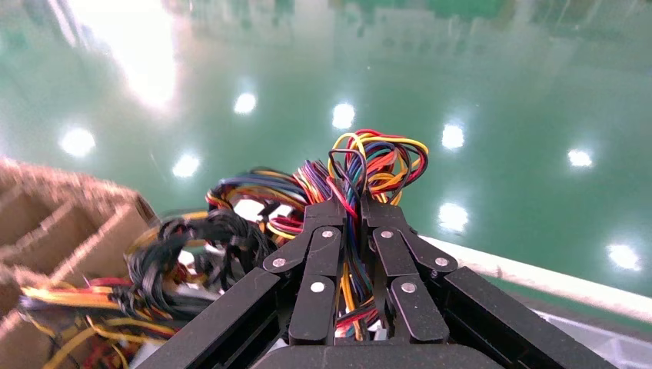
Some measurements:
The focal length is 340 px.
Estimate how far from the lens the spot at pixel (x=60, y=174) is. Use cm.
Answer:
The camera is 37.9 cm from the spot at pixel (x=60, y=174).
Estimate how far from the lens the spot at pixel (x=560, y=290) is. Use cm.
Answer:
The camera is 41.6 cm from the spot at pixel (x=560, y=290).
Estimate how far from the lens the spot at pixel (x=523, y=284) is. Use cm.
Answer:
The camera is 42.3 cm from the spot at pixel (x=523, y=284).
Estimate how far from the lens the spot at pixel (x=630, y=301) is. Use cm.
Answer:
The camera is 40.3 cm from the spot at pixel (x=630, y=301).
